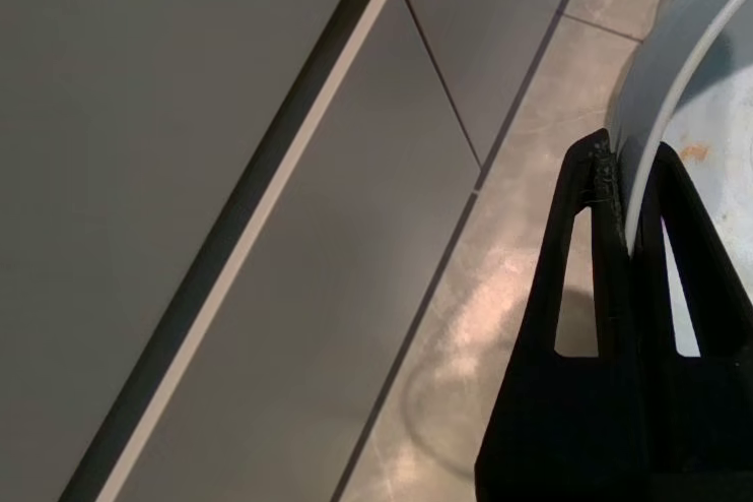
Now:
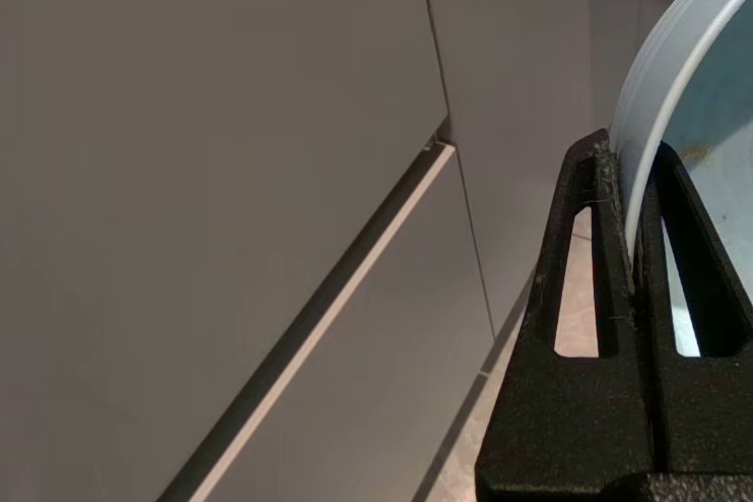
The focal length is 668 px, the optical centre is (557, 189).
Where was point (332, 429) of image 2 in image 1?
[273, 359]
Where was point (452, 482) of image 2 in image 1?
[444, 310]
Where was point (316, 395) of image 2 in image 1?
[237, 346]
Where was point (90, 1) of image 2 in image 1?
out of view
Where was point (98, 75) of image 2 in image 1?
out of view
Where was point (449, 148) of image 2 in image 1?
out of view
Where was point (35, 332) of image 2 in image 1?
out of view
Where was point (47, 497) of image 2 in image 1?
out of view
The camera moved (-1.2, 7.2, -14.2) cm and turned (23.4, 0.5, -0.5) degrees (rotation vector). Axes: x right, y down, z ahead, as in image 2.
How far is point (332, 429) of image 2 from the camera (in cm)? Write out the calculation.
In image 1: (273, 359)
Lens distortion: small
Corrected for the turn = (273, 359) rotated by (-23.4, -0.5, 0.5) degrees = (198, 703)
Shift in y = 703 - 429 = 274 px
Pixels from centre = 703 - 189 = 514 px
Depth = (focal length * move down - pixels from centre * move ahead) / shift = (668 * 7.2 - 514 * (-14.2)) / 274 = (4809.6 - (-7298.8)) / 274 = 12108.4 / 274 = 44.2 cm
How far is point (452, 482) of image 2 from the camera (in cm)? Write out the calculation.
In image 1: (444, 310)
Lens distortion: small
Corrected for the turn = (444, 310) rotated by (-23.4, -0.5, 0.5) degrees = (414, 633)
Shift in y = 633 - 482 = 151 px
Pixels from centre = 633 - 189 = 444 px
Depth = (focal length * move down - pixels from centre * move ahead) / shift = (668 * 7.2 - 444 * (-14.2)) / 151 = (4809.6 - (-6304.8)) / 151 = 11114.4 / 151 = 73.6 cm
